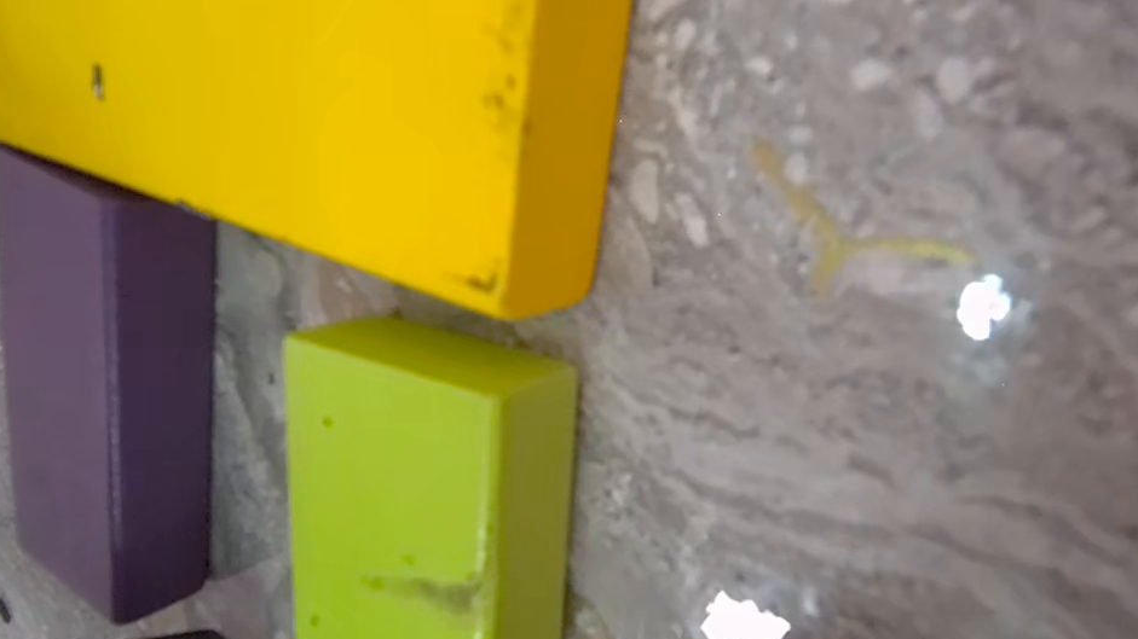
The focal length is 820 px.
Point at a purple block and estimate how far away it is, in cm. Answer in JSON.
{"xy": [107, 261], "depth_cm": 10.2}
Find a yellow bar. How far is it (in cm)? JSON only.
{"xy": [340, 80], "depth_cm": 7.6}
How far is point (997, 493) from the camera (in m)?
0.070
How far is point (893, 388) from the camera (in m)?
0.072
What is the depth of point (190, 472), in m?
0.121
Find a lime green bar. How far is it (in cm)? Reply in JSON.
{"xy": [428, 418], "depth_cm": 8.0}
